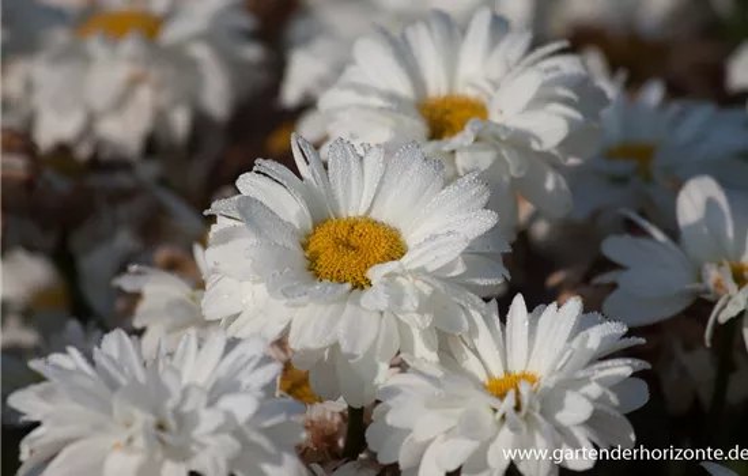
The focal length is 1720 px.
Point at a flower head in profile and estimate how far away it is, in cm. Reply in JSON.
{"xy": [352, 260], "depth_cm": 41.7}
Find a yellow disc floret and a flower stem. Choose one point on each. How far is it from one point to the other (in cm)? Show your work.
Yellow disc floret: pixel (351, 249), depth ≈ 42.1 cm
Flower stem: pixel (721, 381), depth ≈ 46.7 cm
Difference across the image ≈ 10.6 cm
Depth difference = 46.7 − 42.1 = 4.6 cm
Distance = √(difference across the image² + depth difference²) = √(10.6² + 4.6²) = 11.6 cm
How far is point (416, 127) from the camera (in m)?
0.473
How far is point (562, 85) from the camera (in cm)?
48.2
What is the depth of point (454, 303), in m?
0.412
